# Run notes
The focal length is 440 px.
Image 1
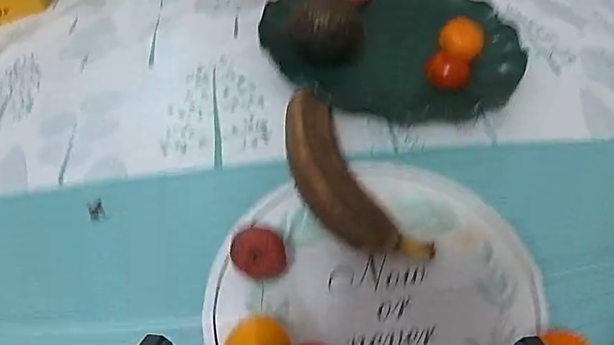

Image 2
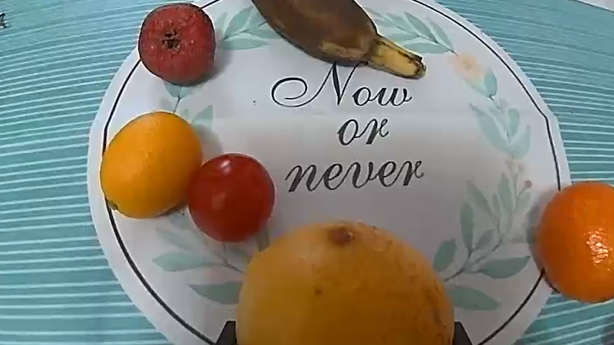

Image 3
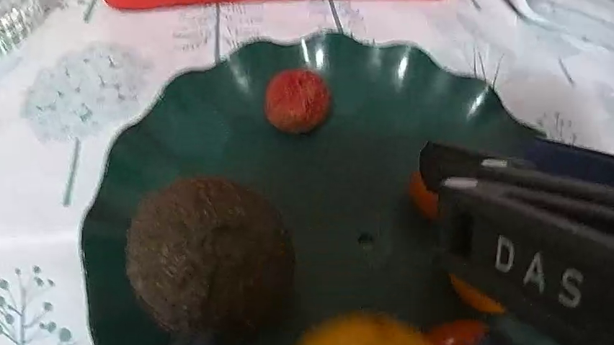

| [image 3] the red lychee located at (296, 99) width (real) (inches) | 1.3 |
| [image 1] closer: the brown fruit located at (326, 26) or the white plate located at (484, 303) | white plate |
